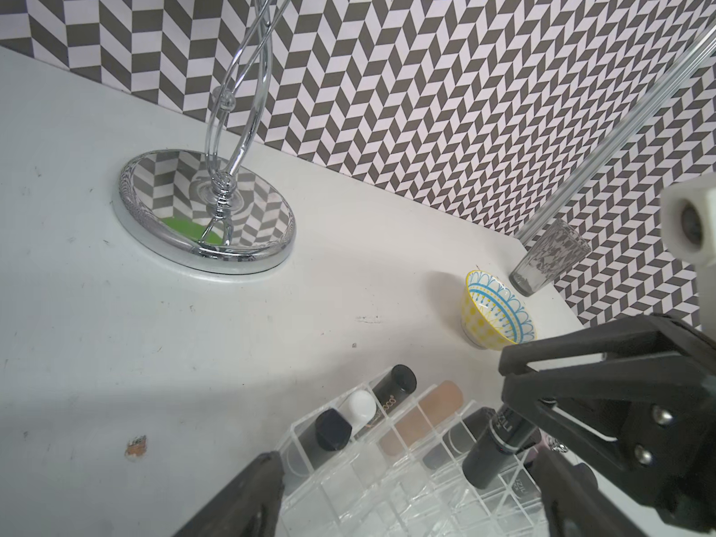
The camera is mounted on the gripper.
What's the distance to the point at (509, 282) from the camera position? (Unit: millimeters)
About 584 mm.
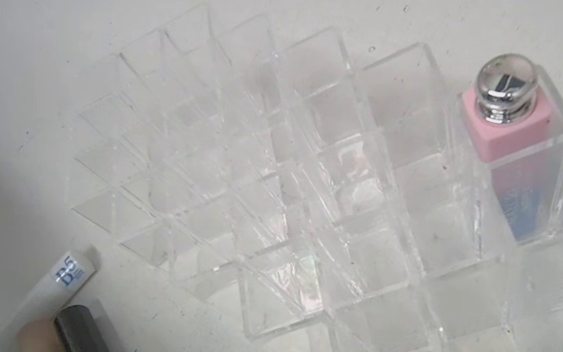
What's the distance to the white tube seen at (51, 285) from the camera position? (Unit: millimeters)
About 254 mm.
